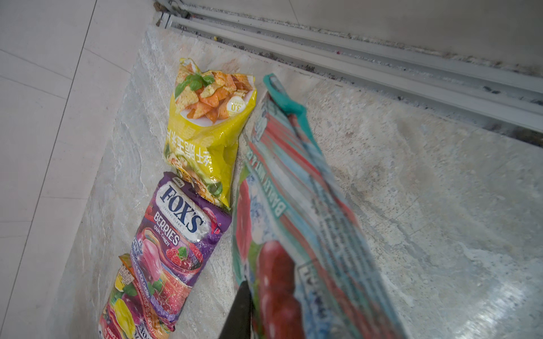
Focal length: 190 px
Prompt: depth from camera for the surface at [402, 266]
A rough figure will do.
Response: 140 millimeters.

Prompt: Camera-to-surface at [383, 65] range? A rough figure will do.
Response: Roughly 193 millimeters from the viewpoint.

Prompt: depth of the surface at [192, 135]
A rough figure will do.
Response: Roughly 194 millimeters from the viewpoint.

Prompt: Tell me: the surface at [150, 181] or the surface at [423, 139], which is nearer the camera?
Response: The surface at [423, 139] is closer to the camera.

